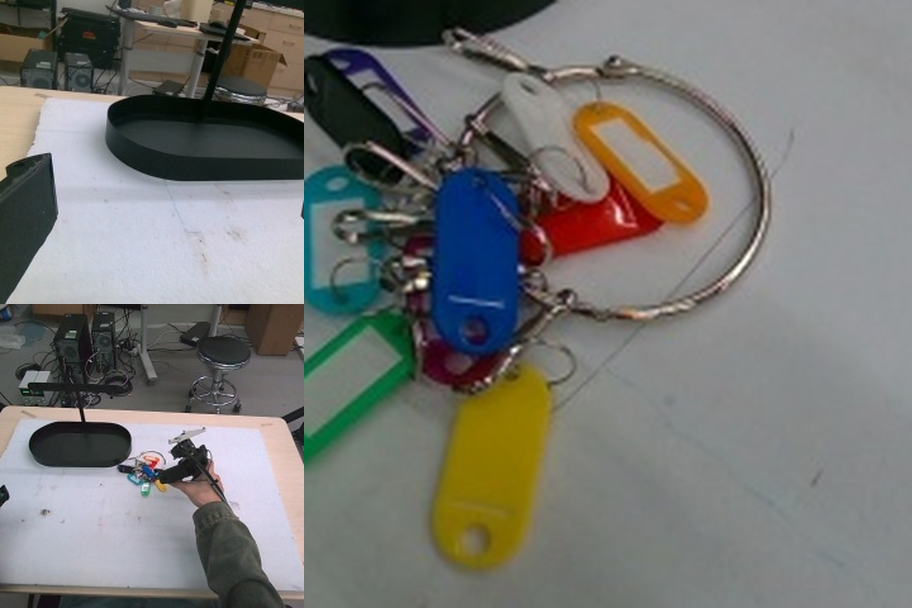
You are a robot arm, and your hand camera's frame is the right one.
(1) how far away is point [736, 5] from the camera in this shot
Measure in centimeters.
Solution: ~24.0 cm
(2) Work out whether point [601, 238] or point [518, 517] is the more distant one.
Solution: Point [601, 238]
(3) Quick check: how far is point [601, 238] from point [660, 369] (centimeters)?
Solution: ~3.9 cm
(4) How much distance separates the camera from point [604, 418] (centimeters)?
Solution: ~17.7 cm
